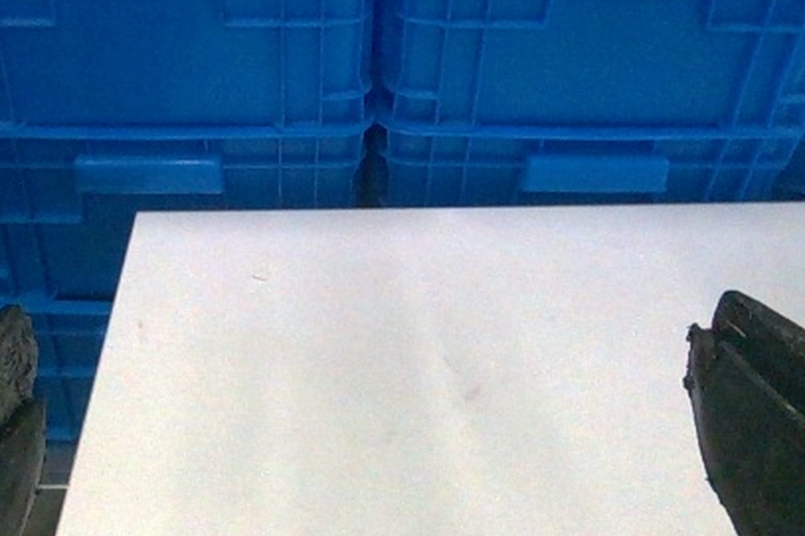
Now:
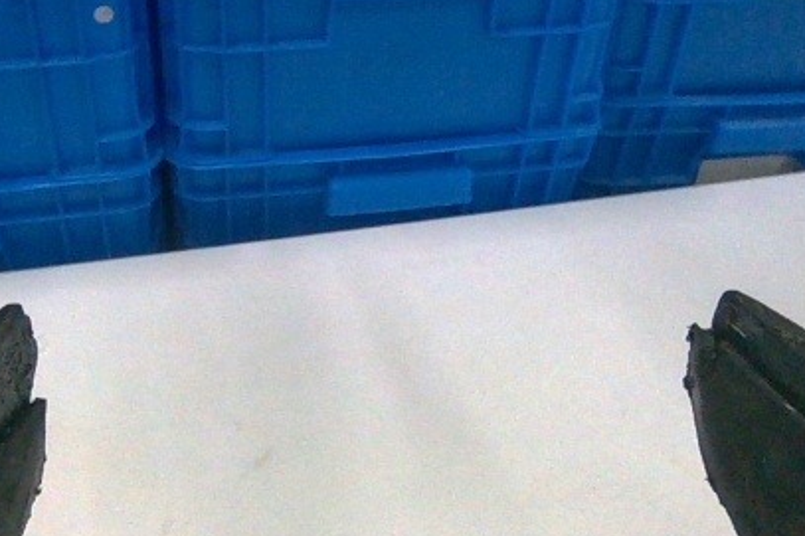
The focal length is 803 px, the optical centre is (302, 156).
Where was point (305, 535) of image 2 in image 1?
[515, 463]
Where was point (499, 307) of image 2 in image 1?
[694, 291]
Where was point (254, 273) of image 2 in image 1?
[453, 235]
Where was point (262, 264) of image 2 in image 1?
[460, 227]
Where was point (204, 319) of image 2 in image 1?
[409, 270]
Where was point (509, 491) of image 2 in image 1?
hidden
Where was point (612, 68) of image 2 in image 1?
out of view
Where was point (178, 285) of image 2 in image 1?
[383, 238]
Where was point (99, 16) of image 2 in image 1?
out of view
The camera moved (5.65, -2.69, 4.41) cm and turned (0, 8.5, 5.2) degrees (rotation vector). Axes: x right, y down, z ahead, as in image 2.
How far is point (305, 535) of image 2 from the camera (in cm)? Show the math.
In image 1: (515, 463)
Lens distortion: small
With the camera's turn undone = (515, 463) rotated by (0, -8.5, -5.2) degrees = (417, 439)
Shift in x = 417 - 305 = 112 px
Pixels from centre = 417 - 302 = 115 px
Depth = (focal length * move right - pixels from centre * move ahead) / shift = (803 * 5.65 - 115 * 4.41) / 112 = (4536.95 - 507.15) / 112 = 4029.8 / 112 = 36.0 cm
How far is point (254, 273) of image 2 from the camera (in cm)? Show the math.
In image 1: (453, 235)
Lens distortion: small
With the camera's turn undone = (453, 235) rotated by (0, -8.5, -5.2) degrees = (339, 225)
Shift in x = 339 - 254 = 85 px
Pixels from centre = 339 - 302 = 37 px
Depth = (focal length * move right - pixels from centre * move ahead) / shift = (803 * 5.65 - 37 * 4.41) / 85 = (4536.95 - 163.17) / 85 = 4373.78 / 85 = 51.5 cm
